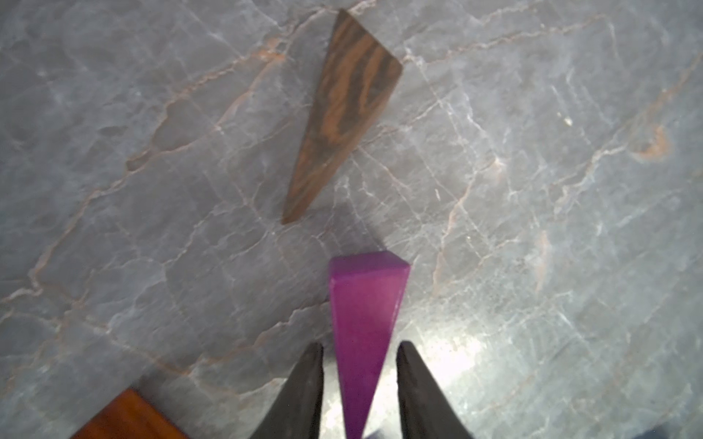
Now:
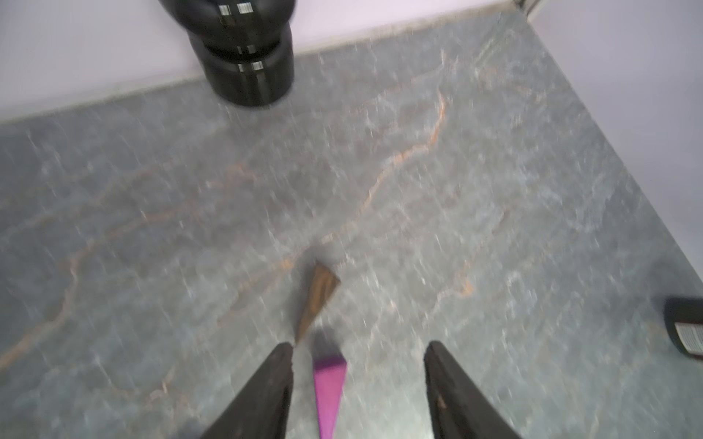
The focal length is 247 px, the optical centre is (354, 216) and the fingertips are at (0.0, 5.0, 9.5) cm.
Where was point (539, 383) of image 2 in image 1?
out of view
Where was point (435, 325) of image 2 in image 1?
[579, 213]
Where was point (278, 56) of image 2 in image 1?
out of view
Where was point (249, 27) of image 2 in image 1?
out of view
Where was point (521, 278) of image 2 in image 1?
out of view
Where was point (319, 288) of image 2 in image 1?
[346, 77]
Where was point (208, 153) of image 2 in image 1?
out of view
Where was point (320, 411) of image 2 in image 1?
[344, 353]
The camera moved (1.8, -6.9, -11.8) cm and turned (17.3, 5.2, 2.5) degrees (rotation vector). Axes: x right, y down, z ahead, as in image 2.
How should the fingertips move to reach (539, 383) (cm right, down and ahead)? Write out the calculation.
In image 1: out of view, so can't triangulate
Estimated depth ≈ 24.4 cm
Right of the camera ≈ 18.3 cm
Down from the camera ≈ 15.5 cm
Offset = (right, down, depth) − fingertips = (18.3, 15.5, 24.4) − (0.0, 5.0, 9.5) = (18.3, 10.5, 14.9) cm
Between the fingers? no
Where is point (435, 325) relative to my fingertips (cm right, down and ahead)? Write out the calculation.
In image 1: (579, 213)
Lens distortion: small
With the camera's turn undone = (579, 213) rotated by (-17.3, -5.2, -2.5) degrees = (549, 278)
Parallax in x = 549 − 435 = 114 px
Pixels from centre = 549 − 354 = 195 px
Depth = (focal length × move right − pixels from centre × move ahead) ÷ parallax = (247 × 1.8 − 195 × (-11.8)) ÷ 114 = (444.6 − (-2301)) ÷ 114 = 2745.6 ÷ 114 = 24.1 cm
Right of the camera ≈ 7.9 cm
Down from the camera ≈ 10.0 cm
Offset = (right, down, depth) − fingertips = (7.9, 10.0, 24.1) − (0.0, 5.0, 9.5) = (7.9, 5.0, 14.6) cm
Between the fingers? no
